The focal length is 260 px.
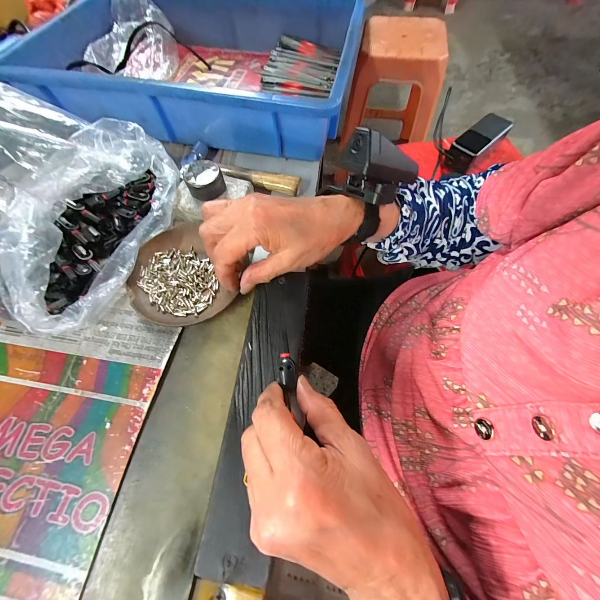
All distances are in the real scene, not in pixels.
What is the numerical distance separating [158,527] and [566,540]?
9.36 inches

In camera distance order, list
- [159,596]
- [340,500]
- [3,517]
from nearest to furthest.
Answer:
1. [340,500]
2. [159,596]
3. [3,517]

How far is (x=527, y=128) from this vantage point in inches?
51.19

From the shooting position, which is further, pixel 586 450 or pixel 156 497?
pixel 156 497

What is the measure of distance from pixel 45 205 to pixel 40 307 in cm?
10.5

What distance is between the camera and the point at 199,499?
184mm

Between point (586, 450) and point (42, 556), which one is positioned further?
point (42, 556)

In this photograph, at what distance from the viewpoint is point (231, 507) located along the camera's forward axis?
173 mm

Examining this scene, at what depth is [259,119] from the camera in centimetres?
29.1

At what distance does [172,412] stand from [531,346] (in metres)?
0.259

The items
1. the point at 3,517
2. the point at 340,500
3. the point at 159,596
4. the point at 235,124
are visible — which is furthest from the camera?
the point at 235,124

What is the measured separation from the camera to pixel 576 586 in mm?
122

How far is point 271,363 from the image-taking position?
219mm

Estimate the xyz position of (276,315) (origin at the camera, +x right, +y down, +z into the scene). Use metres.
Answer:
(-0.022, 0.015, 0.239)

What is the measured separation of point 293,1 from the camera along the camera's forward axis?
38.8cm

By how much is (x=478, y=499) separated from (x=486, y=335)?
0.350ft

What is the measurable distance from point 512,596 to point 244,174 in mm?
404

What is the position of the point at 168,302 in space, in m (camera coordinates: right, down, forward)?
(-0.121, 0.002, 0.237)

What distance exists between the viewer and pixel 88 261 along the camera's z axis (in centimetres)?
26.5

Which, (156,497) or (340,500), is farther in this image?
(156,497)

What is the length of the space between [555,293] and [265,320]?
204 millimetres

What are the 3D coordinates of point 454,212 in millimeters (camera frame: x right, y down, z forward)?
(162, -92, 269)

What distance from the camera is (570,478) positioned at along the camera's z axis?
5.23 inches
